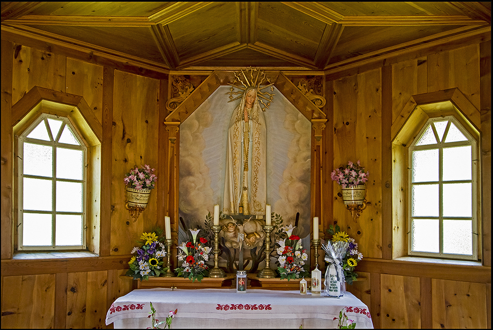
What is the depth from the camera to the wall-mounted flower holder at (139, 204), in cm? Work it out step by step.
Edge pixels: (133, 188), (133, 222)
Physical size across the view ≈ 34.9 cm
Size in the image = 222 - 188 = 34 px
Focal length ≈ 440 px
Distance = focal length · physical size / size in the image = 440 · 34.9 / 34 = 451.6 cm
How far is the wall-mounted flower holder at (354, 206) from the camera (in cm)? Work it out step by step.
Edge pixels: (353, 186), (356, 222)
Physical size across the view ≈ 36.5 cm
Size in the image = √((356 - 353)² + (222 - 186)²) = 36 px
Distance = focal length · physical size / size in the image = 440 · 36.5 / 36 = 446.1 cm
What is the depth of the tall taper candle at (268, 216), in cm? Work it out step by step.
Edge pixels: (268, 204), (268, 225)
Physical size across the view ≈ 21.4 cm
Size in the image = 225 - 204 = 21 px
Distance = focal length · physical size / size in the image = 440 · 21.4 / 21 = 448.4 cm
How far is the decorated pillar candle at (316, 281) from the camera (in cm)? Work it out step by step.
Edge pixels: (316, 268), (316, 295)
Physical size across the view ≈ 25.3 cm
Size in the image = 295 - 268 = 27 px
Distance = focal length · physical size / size in the image = 440 · 25.3 / 27 = 412.3 cm
